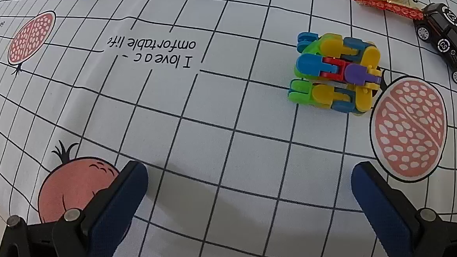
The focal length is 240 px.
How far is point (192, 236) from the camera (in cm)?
10.0
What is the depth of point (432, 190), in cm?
10.5
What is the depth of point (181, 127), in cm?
12.2
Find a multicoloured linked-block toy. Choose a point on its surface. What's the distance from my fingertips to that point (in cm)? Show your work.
Where the fingertips would meet: at (247, 157), depth ≈ 13.1 cm
Multicoloured linked-block toy: at (330, 57), depth ≈ 10.0 cm
Forward = object depth - fingertip depth = 10.0 - 13.1 = -3.1 cm
Right of the fingertips ≈ 3.6 cm
Down from the fingertips ≈ -5.1 cm
Straight-line distance = √(forward² + right² + down²) = √((-3.1)² + 3.6² + (-5.1)²) = 7.0 cm
